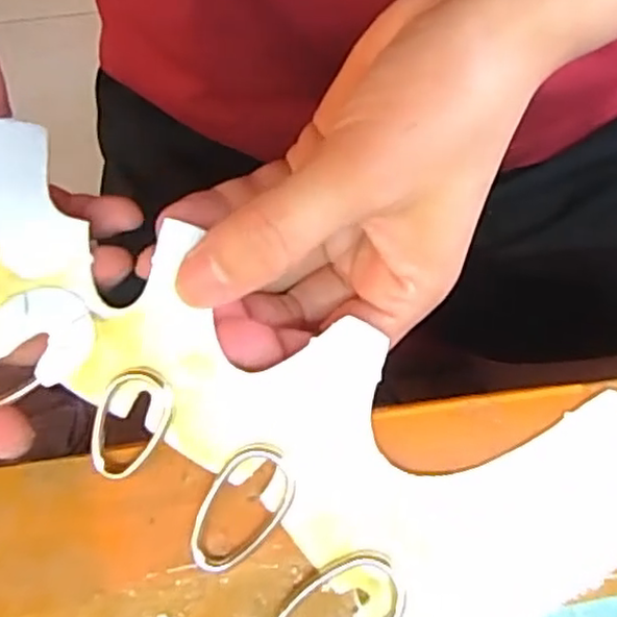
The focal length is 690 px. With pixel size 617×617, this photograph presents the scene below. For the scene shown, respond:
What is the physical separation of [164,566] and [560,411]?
0.366ft

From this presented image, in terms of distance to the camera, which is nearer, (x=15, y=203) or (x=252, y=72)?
(x=15, y=203)

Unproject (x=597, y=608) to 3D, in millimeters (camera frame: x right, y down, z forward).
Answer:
(75, 76, 182)

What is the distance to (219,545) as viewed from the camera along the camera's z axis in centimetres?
19.1

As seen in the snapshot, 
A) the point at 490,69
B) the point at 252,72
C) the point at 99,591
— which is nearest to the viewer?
the point at 490,69

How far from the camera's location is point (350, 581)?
0.184 meters

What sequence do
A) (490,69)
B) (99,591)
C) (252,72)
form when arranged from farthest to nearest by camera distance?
(252,72)
(99,591)
(490,69)

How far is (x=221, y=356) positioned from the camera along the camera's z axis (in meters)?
0.189

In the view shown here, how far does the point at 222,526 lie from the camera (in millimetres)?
191

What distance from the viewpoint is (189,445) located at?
0.189 metres

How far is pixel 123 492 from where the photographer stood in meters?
0.195

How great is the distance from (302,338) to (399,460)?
0.045m

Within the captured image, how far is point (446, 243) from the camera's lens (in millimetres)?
194

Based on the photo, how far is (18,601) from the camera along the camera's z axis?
196 mm

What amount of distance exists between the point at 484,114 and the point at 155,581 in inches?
5.84

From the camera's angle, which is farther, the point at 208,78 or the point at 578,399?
the point at 208,78

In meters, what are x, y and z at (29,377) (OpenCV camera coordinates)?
(-0.073, 0.017, 0.196)

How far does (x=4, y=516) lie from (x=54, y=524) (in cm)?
1.3

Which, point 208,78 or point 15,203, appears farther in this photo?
point 208,78

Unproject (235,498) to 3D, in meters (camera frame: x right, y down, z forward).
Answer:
(-0.018, 0.048, 0.192)

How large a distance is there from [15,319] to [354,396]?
9.5 centimetres

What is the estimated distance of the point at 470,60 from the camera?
0.170 metres

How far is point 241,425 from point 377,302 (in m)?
0.050
